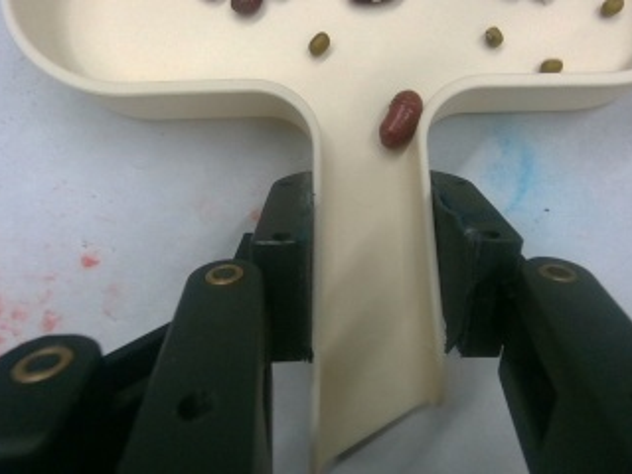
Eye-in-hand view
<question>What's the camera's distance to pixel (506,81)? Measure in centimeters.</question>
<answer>8.8 centimeters</answer>
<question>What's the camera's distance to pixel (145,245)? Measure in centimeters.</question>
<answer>11.6 centimeters</answer>
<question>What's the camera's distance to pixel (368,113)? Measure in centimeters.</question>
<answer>10.6 centimeters</answer>
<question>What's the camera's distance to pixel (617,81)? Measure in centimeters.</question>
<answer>8.5 centimeters</answer>
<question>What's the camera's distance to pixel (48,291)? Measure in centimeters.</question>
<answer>11.7 centimeters</answer>
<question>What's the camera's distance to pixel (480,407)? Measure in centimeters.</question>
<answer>9.9 centimeters</answer>
